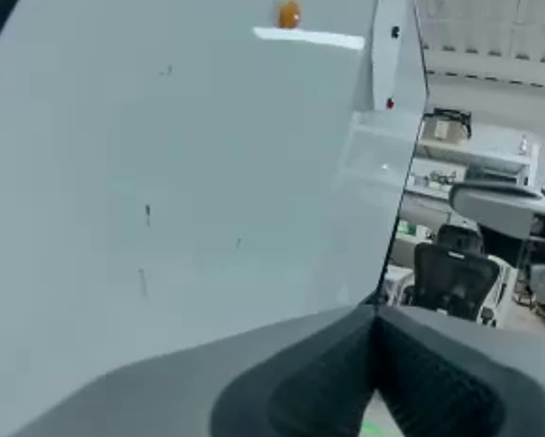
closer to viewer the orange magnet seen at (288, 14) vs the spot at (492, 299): orange magnet seen at (288, 14)
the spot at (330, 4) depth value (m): 0.335
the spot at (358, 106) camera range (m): 0.534
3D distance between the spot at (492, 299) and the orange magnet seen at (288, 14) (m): 2.616
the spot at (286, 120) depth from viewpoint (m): 0.363
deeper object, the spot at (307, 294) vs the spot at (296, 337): spot at (307, 294)
